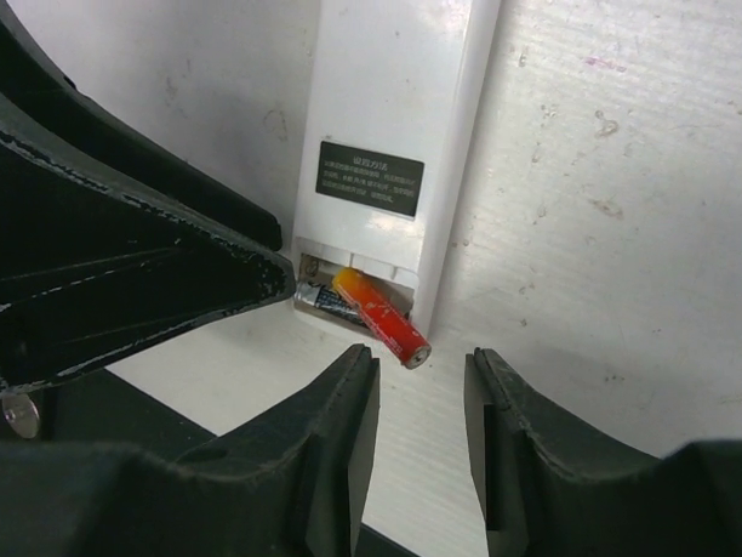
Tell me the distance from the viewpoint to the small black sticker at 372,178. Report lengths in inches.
6.5 inches.
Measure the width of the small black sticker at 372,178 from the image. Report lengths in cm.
1.6 centimeters.
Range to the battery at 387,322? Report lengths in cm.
16.9 centimeters.
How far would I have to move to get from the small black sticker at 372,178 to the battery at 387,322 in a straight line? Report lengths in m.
0.045 meters.
